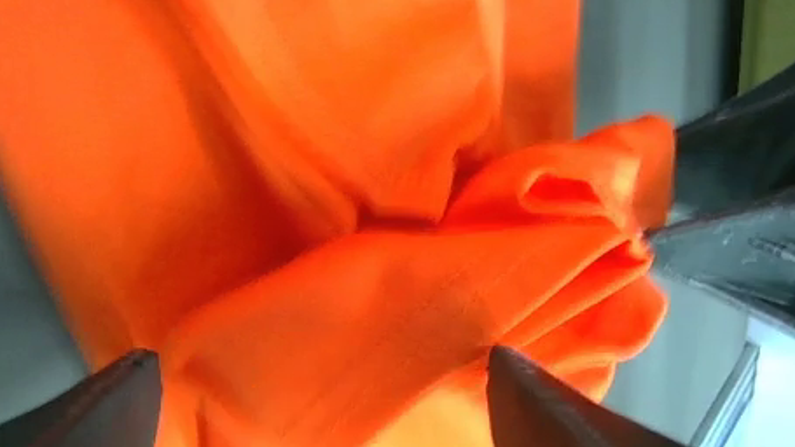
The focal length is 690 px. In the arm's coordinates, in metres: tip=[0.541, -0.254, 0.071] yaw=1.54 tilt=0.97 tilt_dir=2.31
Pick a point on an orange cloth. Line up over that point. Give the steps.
Orange cloth: pixel (266, 88)
Spot straight below the gripper: (293, 354)
Offset right in the image ≈ 0.006 m, after correcting for the viewing angle (in raw pixels, the point is left of the landing spot)
Offset up in the image ≈ 0.058 m
Image right, in the arm's axes = (cos(yaw), sin(yaw)) = (cos(1.54), sin(1.54)) = (0.031, 1.000)
Image up, in the arm's axes = (-sin(yaw), cos(yaw)) = (-1.000, 0.031)
Move = offset right * image right + offset up * image up = 0.006 * (0.031, 1.000) + 0.058 * (-1.000, 0.031) = (-0.058, 0.008) m
Target = tip + move = (0.541, -0.254) + (-0.058, 0.008) = (0.483, -0.246) m
Length of the move = sqrt((-0.058)^2 + 0.008^2) = 0.059 m
Lined up already (within 0.02 m)? 0.059 >= 0.02, so no
